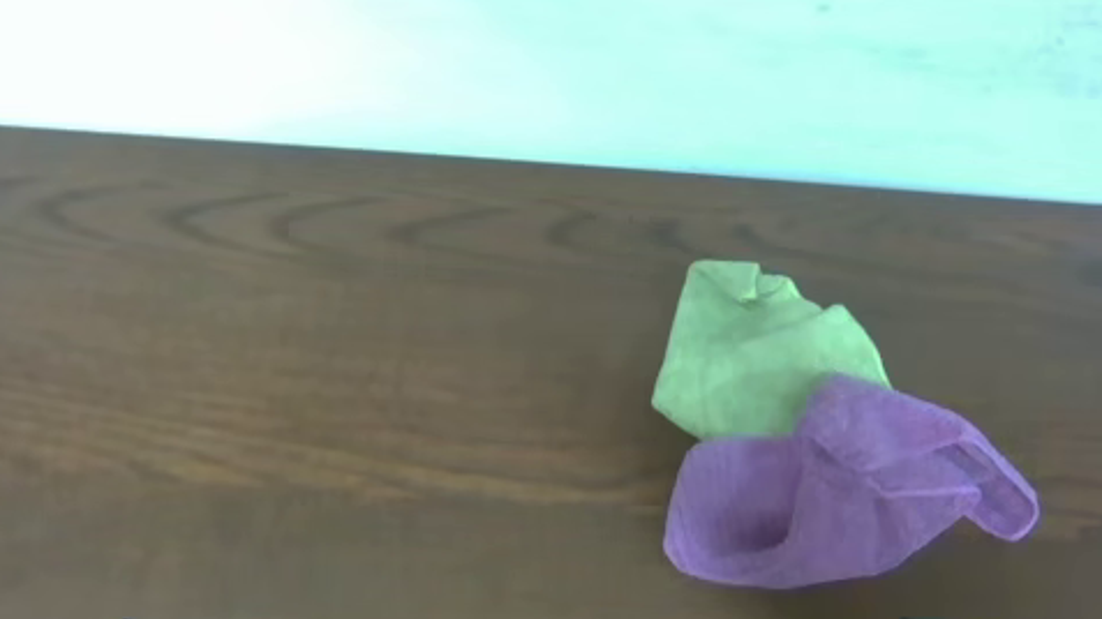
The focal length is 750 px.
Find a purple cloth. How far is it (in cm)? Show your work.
Location: (805, 509)
Edges: (668, 520), (987, 442)
Size in the image = √((987 - 668)² + (520 - 442)²) = 328 px
Physical size ≈ 20.7 cm
Depth = focal length × physical size / size in the image = 750 × 20.7 / 328 = 47.3 cm
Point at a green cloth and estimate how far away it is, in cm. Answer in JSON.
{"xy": [758, 342], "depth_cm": 55.8}
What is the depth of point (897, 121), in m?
0.649
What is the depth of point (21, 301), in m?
0.592
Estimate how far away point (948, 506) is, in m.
0.498
